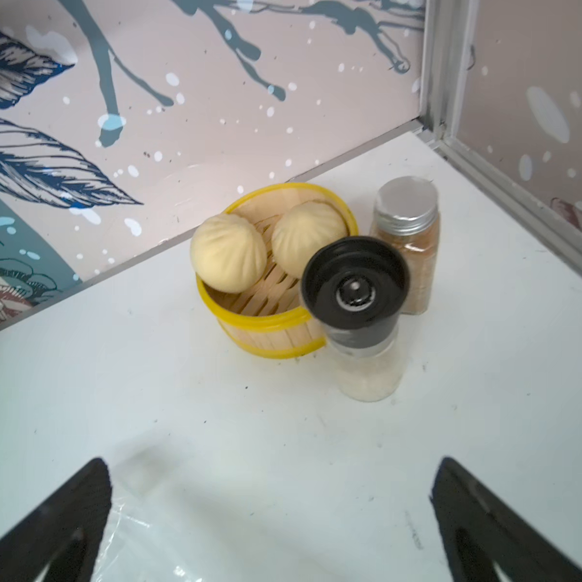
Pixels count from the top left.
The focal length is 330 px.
Operator: Reading the image from its left edge, does the steamer at (x=255, y=333) come later than the grinder at (x=355, y=286)?
1. yes
2. no
Robot: 2.
Operator: Which horizontal direction in the camera image points from the grinder at (x=355, y=286) toward the steamer at (x=255, y=333): left or right?
1. right
2. left
Robot: 2.
